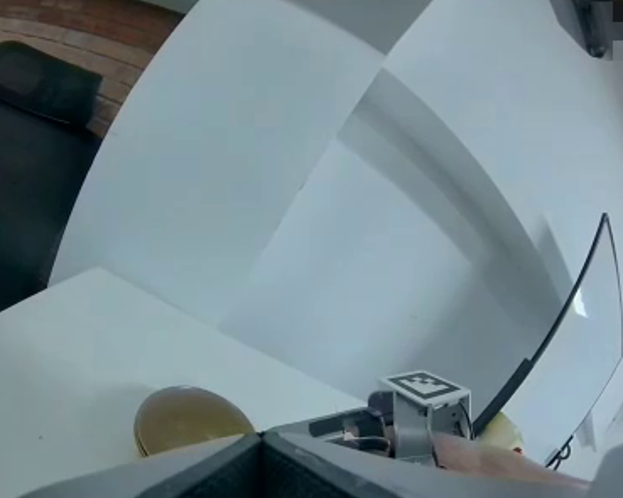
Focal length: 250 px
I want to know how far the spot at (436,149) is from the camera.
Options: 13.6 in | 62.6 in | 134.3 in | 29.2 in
29.2 in
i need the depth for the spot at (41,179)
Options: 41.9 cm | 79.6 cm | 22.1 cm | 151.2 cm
41.9 cm
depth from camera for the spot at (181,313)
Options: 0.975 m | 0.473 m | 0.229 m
0.473 m
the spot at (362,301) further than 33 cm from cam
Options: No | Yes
Yes
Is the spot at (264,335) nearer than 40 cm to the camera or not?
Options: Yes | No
No
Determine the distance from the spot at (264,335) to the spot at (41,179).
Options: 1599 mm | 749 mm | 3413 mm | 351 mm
749 mm
